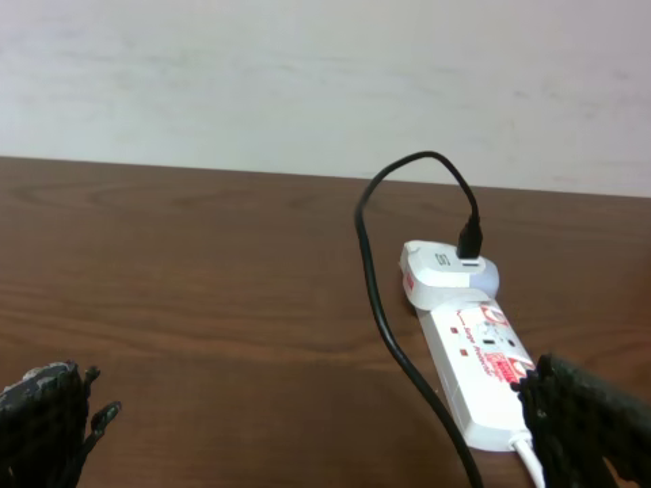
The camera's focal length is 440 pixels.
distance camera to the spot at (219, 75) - 54.7 centimetres
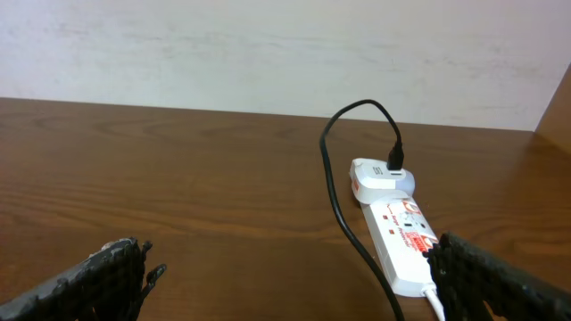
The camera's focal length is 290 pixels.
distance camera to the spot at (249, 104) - 61.5 centimetres
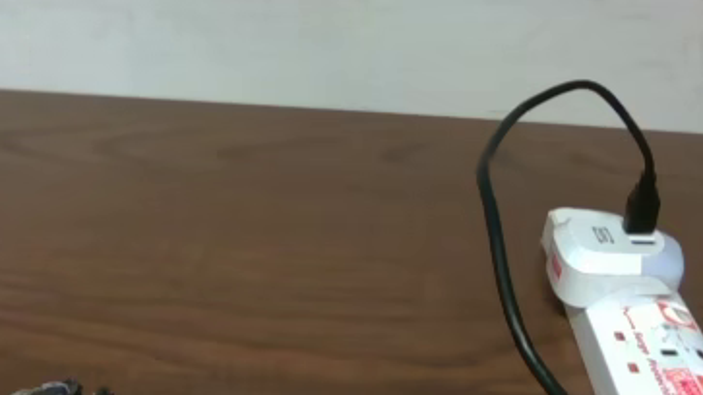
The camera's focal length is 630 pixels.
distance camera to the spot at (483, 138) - 58.4 centimetres
